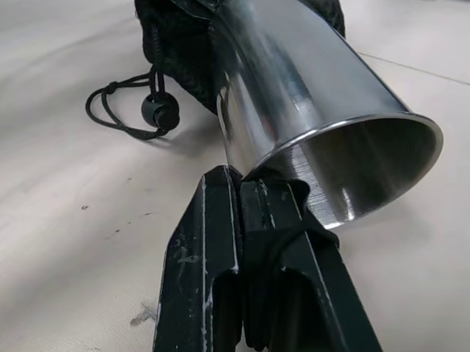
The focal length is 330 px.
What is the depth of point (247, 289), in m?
0.061
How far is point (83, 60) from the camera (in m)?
0.216
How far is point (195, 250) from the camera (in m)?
0.060
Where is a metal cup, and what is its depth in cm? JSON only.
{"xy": [291, 74], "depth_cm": 8.5}
